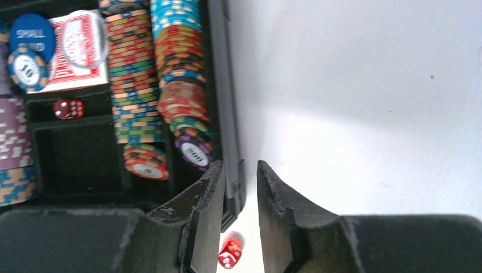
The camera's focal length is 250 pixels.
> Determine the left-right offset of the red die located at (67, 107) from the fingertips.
164 millimetres to the left
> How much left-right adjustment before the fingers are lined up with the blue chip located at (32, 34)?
192 millimetres to the left
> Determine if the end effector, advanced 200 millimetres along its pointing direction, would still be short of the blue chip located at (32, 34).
No
